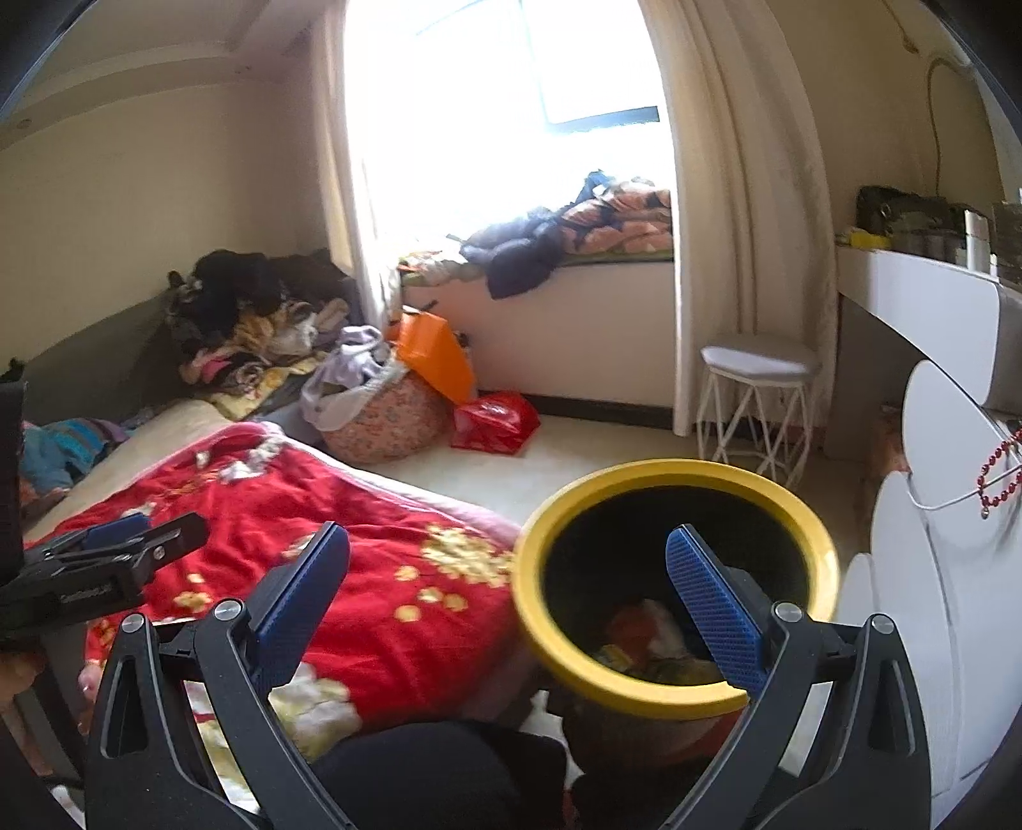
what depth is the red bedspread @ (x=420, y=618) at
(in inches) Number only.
10.9

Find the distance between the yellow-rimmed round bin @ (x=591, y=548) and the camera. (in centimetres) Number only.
37.5

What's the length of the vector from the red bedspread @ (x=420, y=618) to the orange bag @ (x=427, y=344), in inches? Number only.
53.5

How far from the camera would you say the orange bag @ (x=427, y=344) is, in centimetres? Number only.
153.3

